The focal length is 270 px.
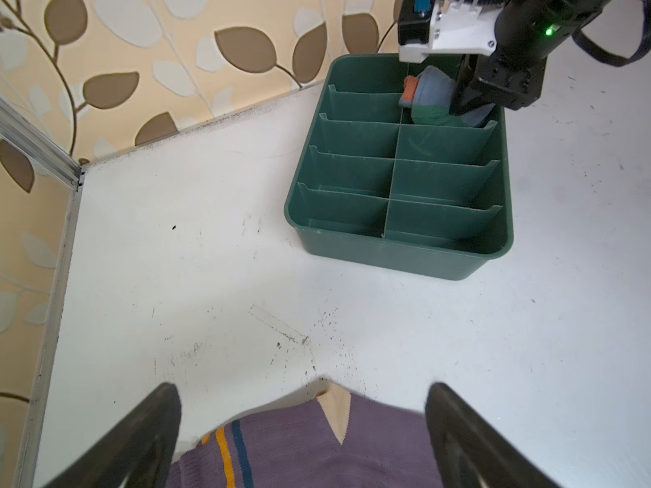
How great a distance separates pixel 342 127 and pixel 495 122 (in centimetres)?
18.1

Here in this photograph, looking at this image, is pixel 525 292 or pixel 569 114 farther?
pixel 569 114

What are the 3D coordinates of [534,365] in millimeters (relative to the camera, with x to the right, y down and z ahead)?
(216, 119, 302)

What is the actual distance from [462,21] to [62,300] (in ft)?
2.02

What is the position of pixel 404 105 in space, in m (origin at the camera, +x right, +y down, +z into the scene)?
(0.105, -0.175, 0.378)

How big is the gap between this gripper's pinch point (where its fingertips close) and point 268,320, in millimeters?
263

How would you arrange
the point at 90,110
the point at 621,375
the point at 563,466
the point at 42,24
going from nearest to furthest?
the point at 563,466
the point at 621,375
the point at 42,24
the point at 90,110

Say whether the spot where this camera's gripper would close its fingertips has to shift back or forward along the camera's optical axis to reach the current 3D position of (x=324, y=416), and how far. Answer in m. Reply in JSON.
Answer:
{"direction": "forward", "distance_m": 0.183}

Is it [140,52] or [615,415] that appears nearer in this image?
[615,415]

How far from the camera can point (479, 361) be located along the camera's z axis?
30.7 cm

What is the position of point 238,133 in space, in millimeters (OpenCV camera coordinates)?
(-168, -196, 506)

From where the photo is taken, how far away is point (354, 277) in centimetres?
36.0

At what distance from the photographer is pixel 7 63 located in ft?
1.26

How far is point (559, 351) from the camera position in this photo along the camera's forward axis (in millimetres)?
306

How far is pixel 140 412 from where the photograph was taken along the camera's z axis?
0.07 metres

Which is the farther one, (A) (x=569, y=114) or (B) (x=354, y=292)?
(A) (x=569, y=114)

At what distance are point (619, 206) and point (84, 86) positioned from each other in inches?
32.29

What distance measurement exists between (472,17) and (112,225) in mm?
560

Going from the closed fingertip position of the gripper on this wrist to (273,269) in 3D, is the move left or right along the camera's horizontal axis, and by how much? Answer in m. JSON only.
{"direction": "left", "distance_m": 0.066}

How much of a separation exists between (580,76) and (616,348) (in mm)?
415

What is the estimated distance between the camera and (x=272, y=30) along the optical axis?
47.8 centimetres

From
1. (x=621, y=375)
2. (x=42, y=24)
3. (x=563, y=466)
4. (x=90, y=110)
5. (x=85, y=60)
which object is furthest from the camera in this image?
(x=90, y=110)

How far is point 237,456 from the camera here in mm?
277

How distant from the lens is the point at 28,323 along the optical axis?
38.8 cm

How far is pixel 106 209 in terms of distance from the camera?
0.46 m

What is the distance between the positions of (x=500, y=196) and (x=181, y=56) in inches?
20.96

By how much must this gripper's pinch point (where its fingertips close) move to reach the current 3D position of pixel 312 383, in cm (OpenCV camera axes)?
(-0.7, 9.9, 21.6)
